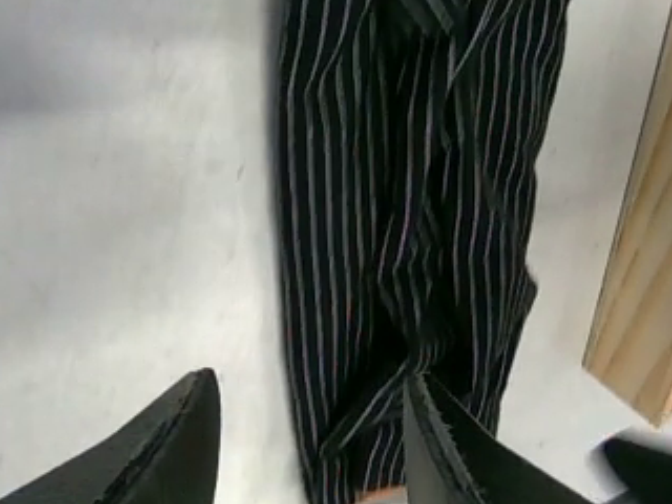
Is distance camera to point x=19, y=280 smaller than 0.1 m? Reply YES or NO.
NO

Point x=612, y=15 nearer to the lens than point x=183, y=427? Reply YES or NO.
NO

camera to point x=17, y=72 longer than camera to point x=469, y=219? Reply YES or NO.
NO

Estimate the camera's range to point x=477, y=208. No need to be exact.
~0.25 m

